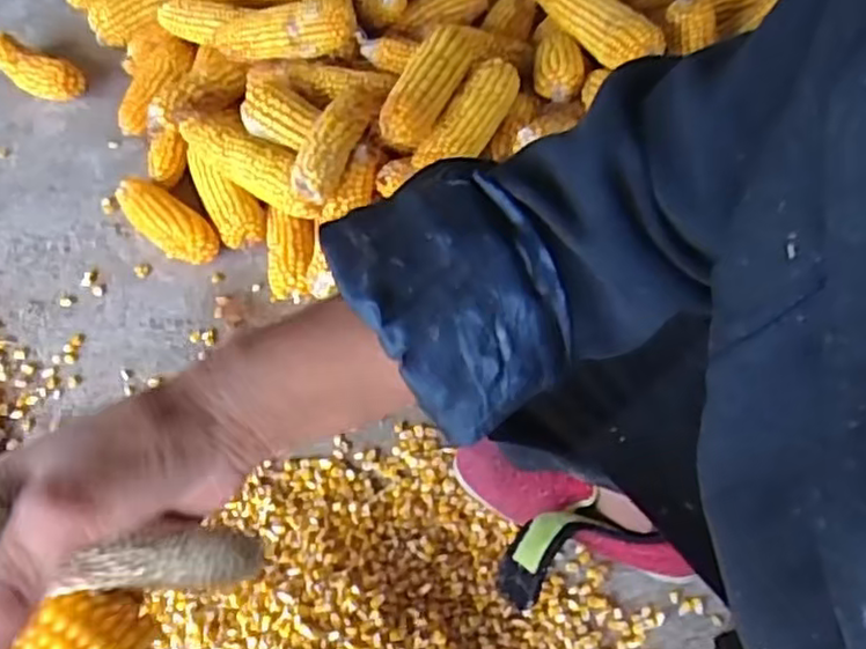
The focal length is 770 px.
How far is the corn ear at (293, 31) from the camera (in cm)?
81.2
